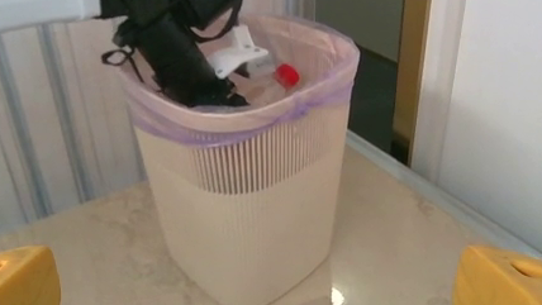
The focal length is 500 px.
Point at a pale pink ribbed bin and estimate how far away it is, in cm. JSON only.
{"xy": [245, 180], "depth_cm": 53.5}
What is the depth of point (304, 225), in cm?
62.5
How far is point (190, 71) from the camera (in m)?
0.524
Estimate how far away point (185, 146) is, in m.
0.528
